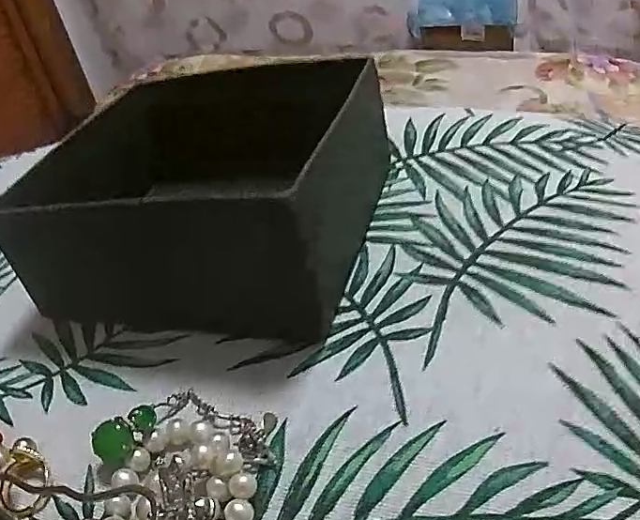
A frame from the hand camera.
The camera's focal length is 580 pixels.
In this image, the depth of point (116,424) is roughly 154 mm.
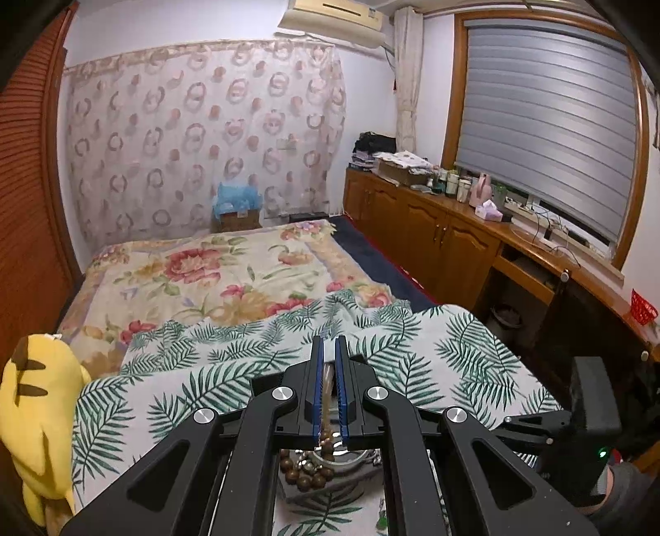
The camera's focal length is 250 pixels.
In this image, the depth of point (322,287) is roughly 951 mm.
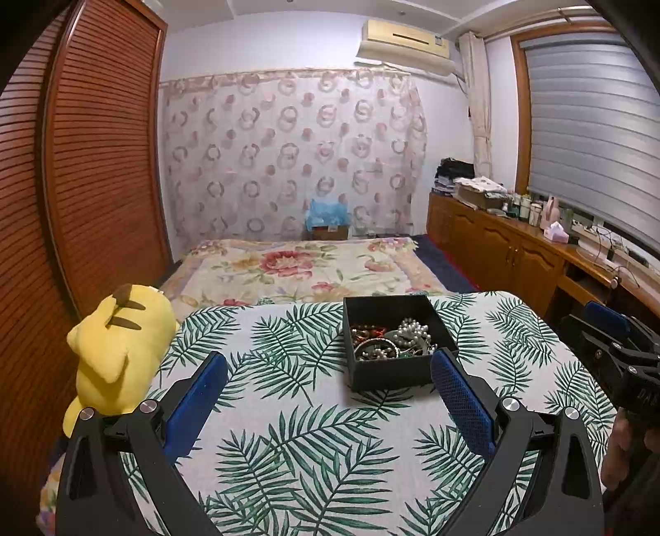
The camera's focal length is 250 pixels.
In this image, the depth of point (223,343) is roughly 353 mm.
